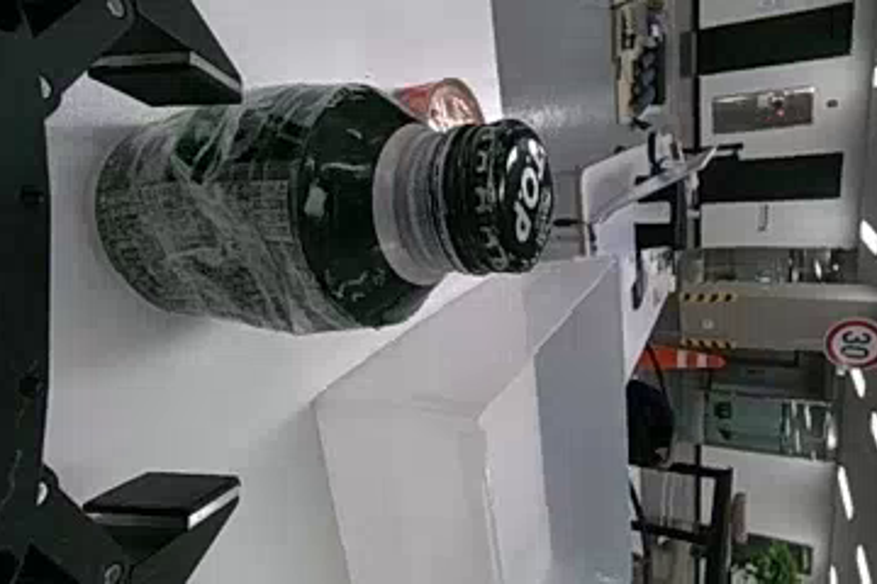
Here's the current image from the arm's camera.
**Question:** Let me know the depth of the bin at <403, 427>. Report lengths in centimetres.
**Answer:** 21.9 centimetres.

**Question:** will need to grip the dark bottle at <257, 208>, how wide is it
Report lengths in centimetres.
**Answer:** 6.4 centimetres.

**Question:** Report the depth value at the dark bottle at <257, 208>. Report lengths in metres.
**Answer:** 0.127 metres.

